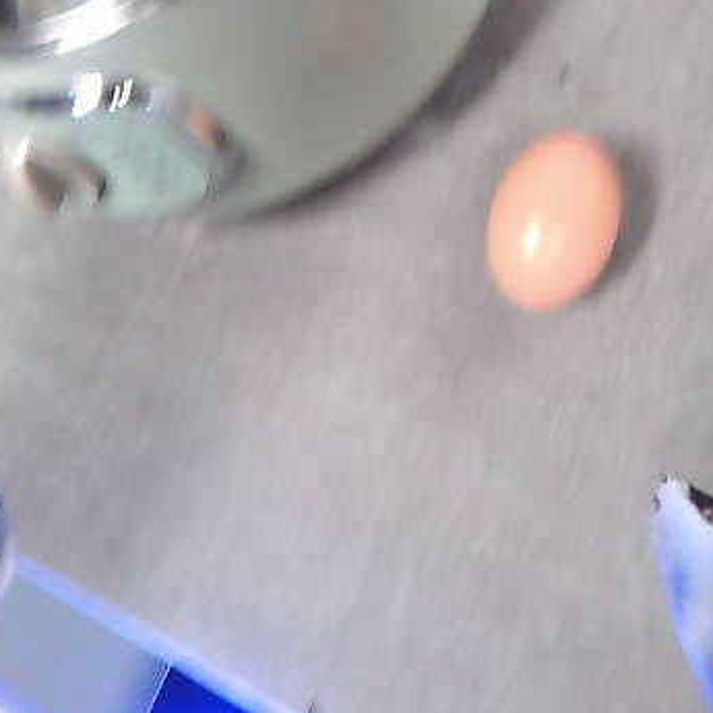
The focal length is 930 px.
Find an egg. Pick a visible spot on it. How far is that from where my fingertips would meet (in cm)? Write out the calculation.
Where the fingertips would meet: pixel (333, 498), depth: about 13.4 cm
Egg: pixel (554, 218), depth: about 30.7 cm
Forward = object depth - fingertip depth = 30.7 - 13.4 = 17.3 cm
Right of the fingertips: about 7.3 cm
Down from the fingertips: about -5.9 cm
Total distance = sqrt(forward^2 + right^2 + down^2) = sqrt(17.3^2 + 7.3^2 + (-5.9)^2) = 19.7 cm
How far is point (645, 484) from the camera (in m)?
0.306
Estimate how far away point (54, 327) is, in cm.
41.6
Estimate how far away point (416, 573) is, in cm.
32.5
